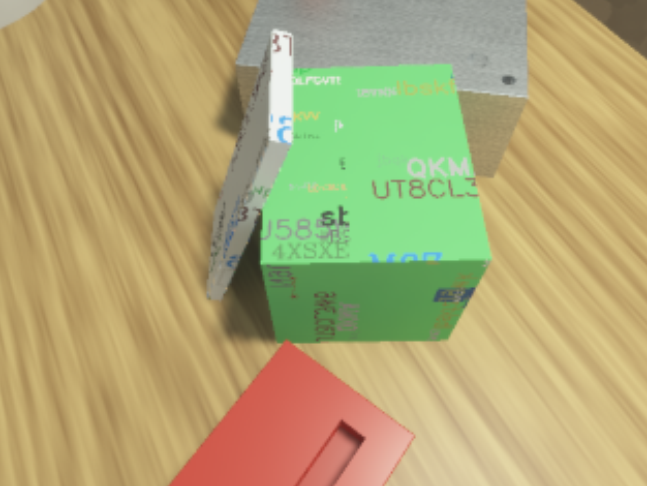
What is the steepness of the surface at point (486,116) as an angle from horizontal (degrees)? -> Approx. 90°
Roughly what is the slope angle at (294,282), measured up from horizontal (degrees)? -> Approx. 90°
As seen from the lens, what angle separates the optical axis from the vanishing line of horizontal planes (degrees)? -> Approx. 61°
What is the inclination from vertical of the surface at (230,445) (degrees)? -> Approx. 90°
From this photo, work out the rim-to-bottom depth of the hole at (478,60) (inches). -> Approx. 0.2 inches
